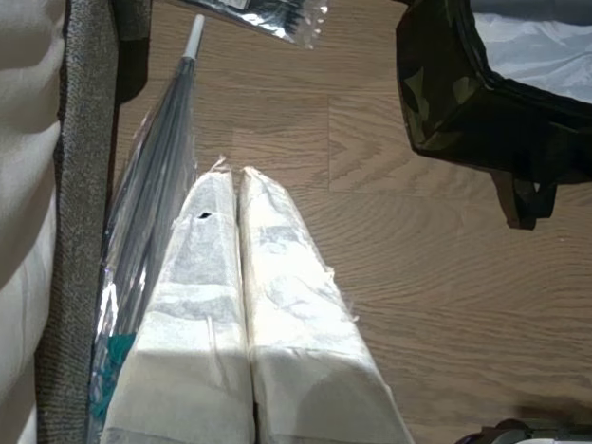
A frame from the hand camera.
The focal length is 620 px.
Query: Is the bag seen at <452, 107> at less than 100 cm from the camera? (Y/N)
Result: Y
Query: Which lies at a shorter distance from the camera: the point at <108, 89> or the point at <468, 426>?
Result: the point at <108, 89>
Query: Please estimate how far the point at <108, 89> lies from the bag seen at <452, 107>.
Result: about 38.2 cm
Query: For this image, determine the depth of the point at <375, 186>.
Result: about 79.6 cm
Query: From where the camera stands, is the point at <33, 260> or the point at <57, 165> closer?
Result: the point at <33, 260>
